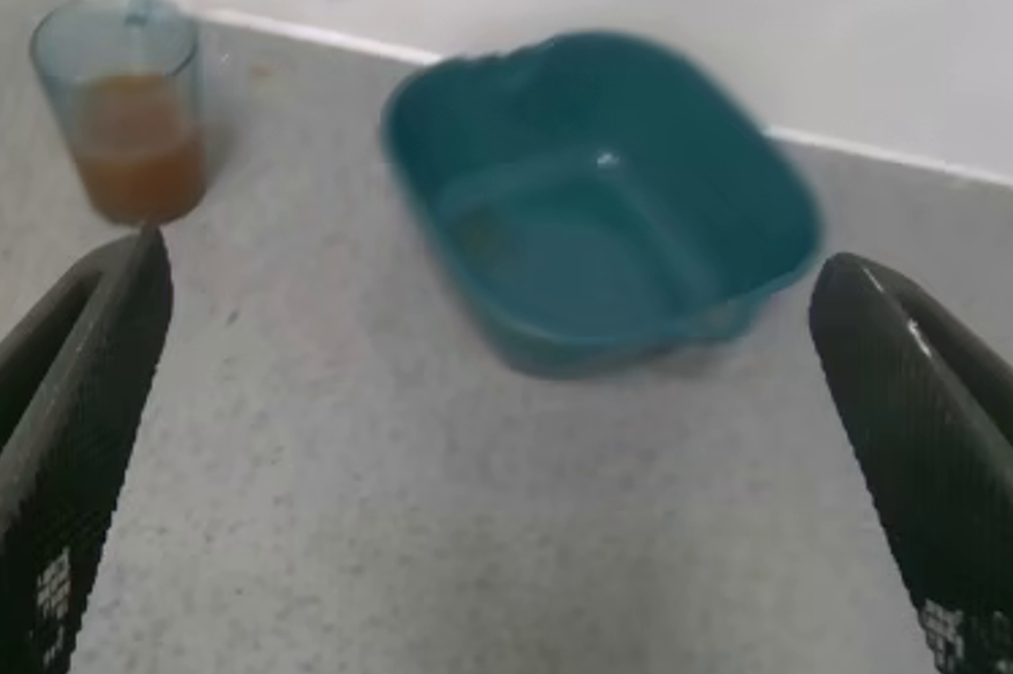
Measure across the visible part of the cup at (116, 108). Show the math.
Real span ≈ 7.4 cm
Endpoints: (52, 112), (198, 105)
Span in the image = √((198 - 52)² + (112 - 105)²) = 146 px
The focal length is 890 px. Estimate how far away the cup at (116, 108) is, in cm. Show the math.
Depth = focal length × real span / span in the image = 890 × 7.4 / 146 = 45.1 cm
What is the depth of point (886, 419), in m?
0.104
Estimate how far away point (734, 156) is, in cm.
51.0
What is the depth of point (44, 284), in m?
0.492
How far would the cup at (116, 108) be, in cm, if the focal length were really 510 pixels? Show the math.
Depth = focal length × real span / span in the image = 510 × 7.4 / 146 = 25.8 cm
